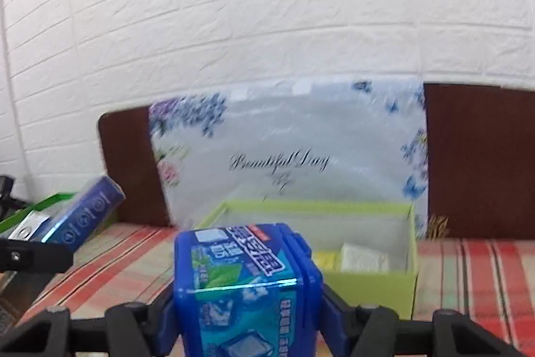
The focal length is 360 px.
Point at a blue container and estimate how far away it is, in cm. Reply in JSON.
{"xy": [247, 284], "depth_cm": 11.1}
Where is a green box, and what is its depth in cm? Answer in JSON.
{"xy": [385, 226], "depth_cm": 45.1}
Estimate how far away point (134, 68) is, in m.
0.64
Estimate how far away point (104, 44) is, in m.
0.65
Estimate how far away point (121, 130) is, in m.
0.69
